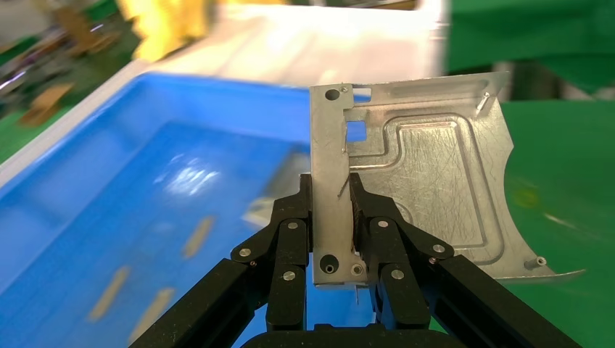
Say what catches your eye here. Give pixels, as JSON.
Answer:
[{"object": "plate", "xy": [435, 175]}]

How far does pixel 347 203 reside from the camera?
15.5cm

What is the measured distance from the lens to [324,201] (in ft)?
0.513

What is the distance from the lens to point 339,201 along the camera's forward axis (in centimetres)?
15.6
